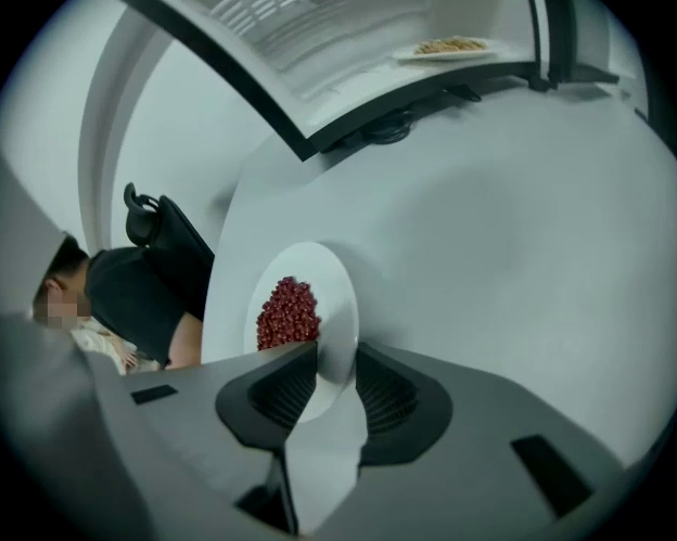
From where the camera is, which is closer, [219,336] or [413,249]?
[413,249]

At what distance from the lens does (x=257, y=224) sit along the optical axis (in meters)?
0.264

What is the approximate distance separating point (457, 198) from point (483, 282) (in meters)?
0.072

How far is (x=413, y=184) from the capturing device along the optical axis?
5.41 inches

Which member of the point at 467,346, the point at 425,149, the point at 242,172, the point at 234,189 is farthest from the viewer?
the point at 234,189

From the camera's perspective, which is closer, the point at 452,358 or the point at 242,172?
the point at 452,358

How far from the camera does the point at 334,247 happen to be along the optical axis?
0.162 meters

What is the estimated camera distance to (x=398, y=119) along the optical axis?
0.153 metres

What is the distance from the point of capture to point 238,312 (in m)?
0.213

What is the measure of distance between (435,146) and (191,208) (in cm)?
114.0

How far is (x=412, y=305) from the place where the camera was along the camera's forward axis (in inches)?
4.35

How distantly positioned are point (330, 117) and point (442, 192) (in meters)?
0.140

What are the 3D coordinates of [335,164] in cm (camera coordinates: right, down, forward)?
(-0.3, -15.1, 20.7)

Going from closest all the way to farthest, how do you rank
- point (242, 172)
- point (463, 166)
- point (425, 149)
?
point (463, 166), point (425, 149), point (242, 172)

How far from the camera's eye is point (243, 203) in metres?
0.347

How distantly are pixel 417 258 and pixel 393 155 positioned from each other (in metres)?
0.131

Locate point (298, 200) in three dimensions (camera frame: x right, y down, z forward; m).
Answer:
(-0.057, -0.102, 0.222)

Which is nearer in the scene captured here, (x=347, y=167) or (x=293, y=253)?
(x=293, y=253)

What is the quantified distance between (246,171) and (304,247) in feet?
1.707

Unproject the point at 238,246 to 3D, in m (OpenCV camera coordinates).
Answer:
(-0.190, -0.044, 0.278)

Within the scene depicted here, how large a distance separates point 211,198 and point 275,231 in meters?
0.835

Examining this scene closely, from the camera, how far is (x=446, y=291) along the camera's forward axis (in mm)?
101

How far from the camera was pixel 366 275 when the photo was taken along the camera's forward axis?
0.446 feet
